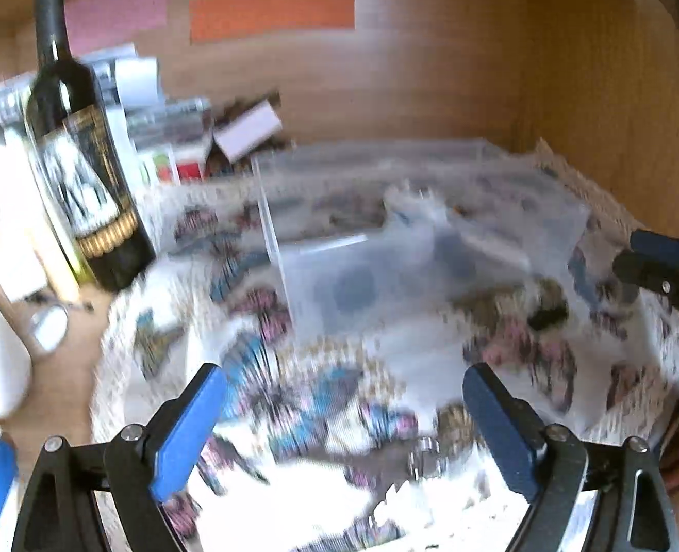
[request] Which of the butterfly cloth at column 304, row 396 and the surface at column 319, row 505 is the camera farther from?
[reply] the butterfly cloth at column 304, row 396
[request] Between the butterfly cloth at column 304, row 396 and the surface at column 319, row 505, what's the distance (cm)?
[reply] 6.3 centimeters
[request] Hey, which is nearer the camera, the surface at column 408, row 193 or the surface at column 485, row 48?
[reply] the surface at column 408, row 193
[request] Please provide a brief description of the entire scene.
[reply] A patterned cloth with a lacy edge covers a wooden surface, and a clear plastic container rests on it. A dark bottle stands to the left in front of assorted papers and small items, with a wooden panel behind. The black and blue fingers of a gripper extend into the foreground.
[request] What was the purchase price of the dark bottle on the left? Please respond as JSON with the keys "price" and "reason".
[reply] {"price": null, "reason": "The purchase price of the bottle cannot be determined from the photo."}
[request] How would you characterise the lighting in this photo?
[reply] The lighting is uneven, with overexposed bright areas at the left edge and along the bottom of the photo.
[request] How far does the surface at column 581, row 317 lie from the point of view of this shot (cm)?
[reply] 20.5 centimeters
